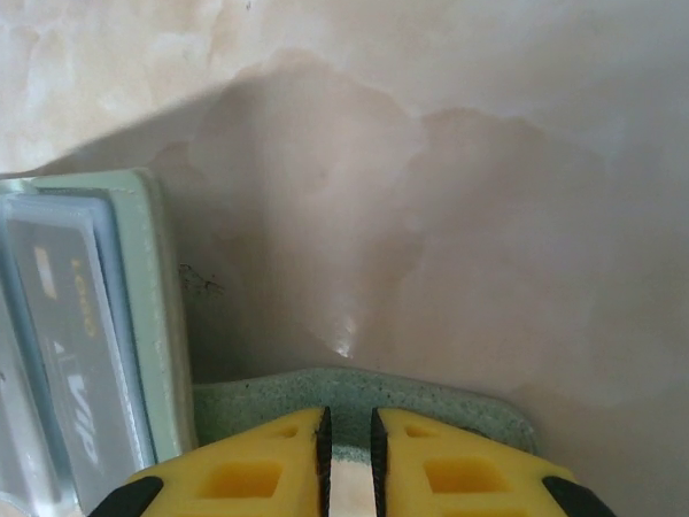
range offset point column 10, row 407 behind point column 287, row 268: 0.031 meters.
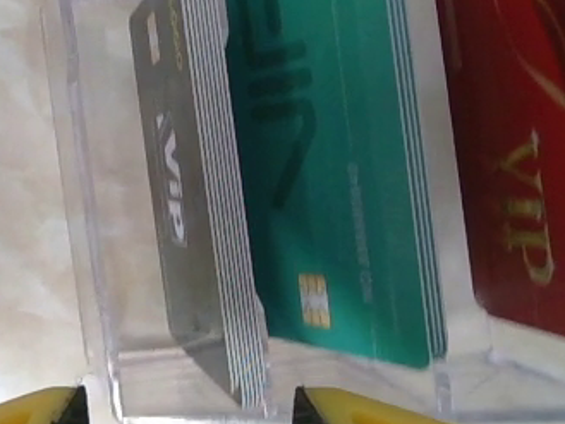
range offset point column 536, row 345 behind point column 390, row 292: 0.060 meters.
